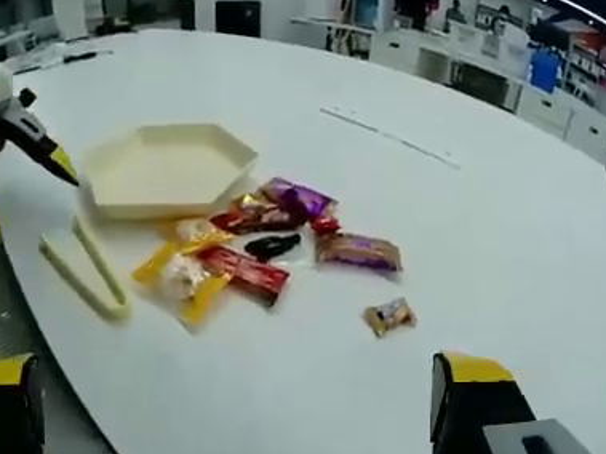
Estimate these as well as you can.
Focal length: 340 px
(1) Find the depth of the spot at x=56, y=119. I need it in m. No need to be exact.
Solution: 0.53 metres
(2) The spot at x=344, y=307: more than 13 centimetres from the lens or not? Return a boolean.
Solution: true
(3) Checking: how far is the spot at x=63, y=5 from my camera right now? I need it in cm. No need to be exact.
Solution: 375 centimetres
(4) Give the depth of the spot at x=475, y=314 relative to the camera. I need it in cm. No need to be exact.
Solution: 29 centimetres
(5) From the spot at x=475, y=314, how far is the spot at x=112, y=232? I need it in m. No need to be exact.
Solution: 0.37 metres
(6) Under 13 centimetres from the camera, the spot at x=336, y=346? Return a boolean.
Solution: false
